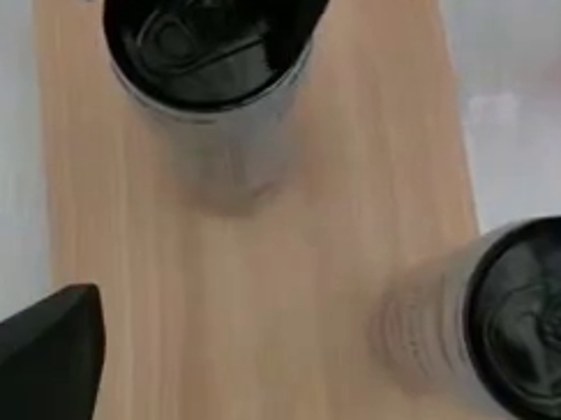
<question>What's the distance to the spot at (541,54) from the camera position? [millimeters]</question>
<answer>411</answer>
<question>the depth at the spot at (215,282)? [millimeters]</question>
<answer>340</answer>
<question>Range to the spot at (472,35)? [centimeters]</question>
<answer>41.1</answer>
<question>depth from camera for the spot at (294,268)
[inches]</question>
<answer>13.5</answer>
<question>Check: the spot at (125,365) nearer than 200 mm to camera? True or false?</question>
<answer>false</answer>
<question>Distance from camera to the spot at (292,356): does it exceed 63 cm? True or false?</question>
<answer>false</answer>
